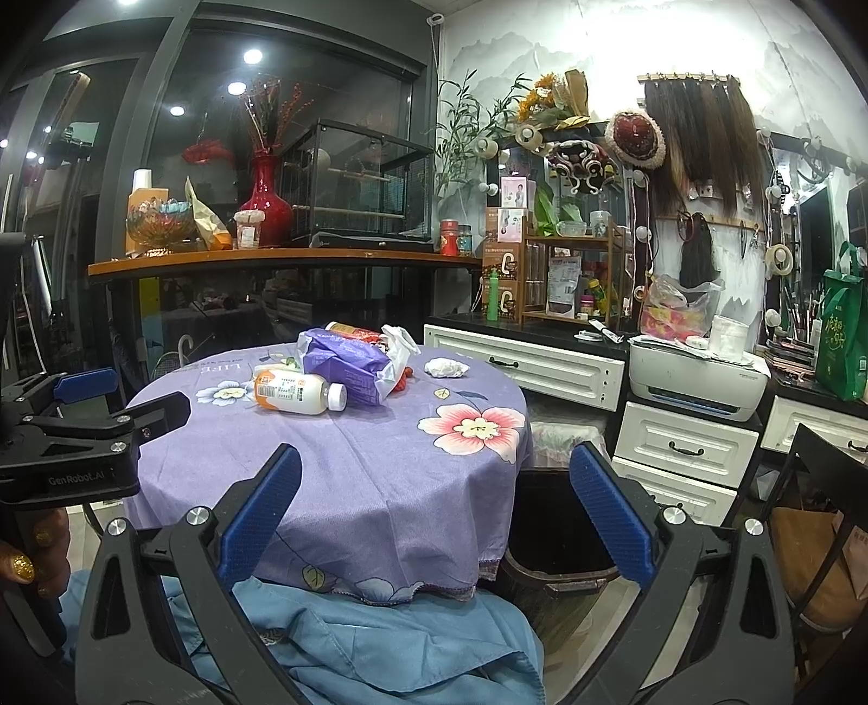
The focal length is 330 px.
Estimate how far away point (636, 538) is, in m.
0.06
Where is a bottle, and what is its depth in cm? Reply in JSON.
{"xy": [285, 390], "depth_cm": 44.6}
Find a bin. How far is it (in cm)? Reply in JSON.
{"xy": [541, 556], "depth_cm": 64.9}
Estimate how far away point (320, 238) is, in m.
1.06
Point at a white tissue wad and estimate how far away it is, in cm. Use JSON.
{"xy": [441, 365], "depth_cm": 67.1}
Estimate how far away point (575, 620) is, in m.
0.39
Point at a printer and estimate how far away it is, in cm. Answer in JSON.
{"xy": [670, 373], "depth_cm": 68.9}
